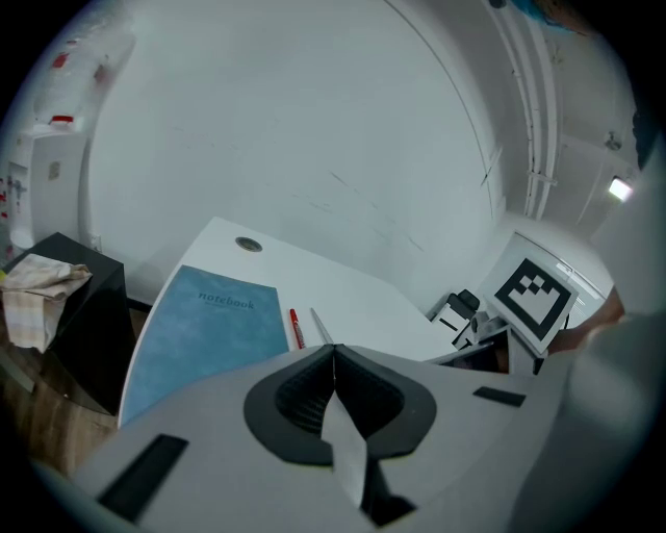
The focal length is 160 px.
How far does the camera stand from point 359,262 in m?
0.972

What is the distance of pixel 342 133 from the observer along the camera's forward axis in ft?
1.849

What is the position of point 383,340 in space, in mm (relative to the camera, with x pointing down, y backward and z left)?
(168, -326, -113)

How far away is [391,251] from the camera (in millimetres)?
1047

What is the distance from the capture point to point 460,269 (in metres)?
1.761

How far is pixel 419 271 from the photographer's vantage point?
4.351 feet

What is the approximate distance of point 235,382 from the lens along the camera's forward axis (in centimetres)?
5.4

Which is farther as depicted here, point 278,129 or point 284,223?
point 284,223

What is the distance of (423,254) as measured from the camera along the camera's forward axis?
1.223m

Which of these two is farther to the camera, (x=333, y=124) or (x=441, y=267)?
(x=441, y=267)

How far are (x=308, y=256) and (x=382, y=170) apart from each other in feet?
2.003

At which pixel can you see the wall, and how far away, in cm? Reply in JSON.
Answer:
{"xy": [312, 126], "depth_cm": 50.8}

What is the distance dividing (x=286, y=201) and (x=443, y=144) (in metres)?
1.078

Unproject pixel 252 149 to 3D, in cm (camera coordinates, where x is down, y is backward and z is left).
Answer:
(-44.6, -47.8, 30.7)

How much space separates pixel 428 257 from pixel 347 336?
1.318 metres

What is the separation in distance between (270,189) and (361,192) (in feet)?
1.439

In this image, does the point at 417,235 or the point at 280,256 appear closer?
the point at 280,256

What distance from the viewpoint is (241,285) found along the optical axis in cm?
21.7
